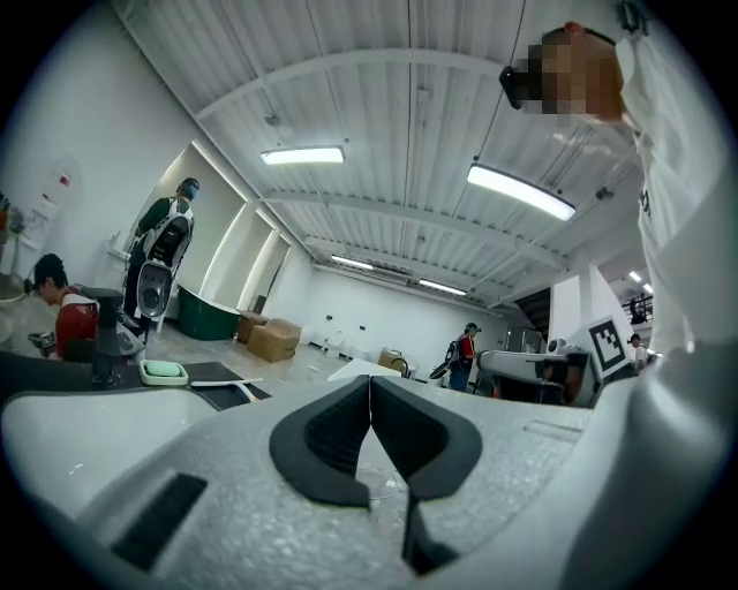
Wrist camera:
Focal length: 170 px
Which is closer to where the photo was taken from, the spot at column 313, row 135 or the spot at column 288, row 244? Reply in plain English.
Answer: It looks like the spot at column 313, row 135 is nearer.
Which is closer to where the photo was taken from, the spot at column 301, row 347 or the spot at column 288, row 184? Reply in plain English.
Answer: It looks like the spot at column 288, row 184 is nearer.
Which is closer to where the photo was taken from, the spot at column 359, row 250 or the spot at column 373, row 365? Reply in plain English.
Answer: It looks like the spot at column 373, row 365 is nearer.
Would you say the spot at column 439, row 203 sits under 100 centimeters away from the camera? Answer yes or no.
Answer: no
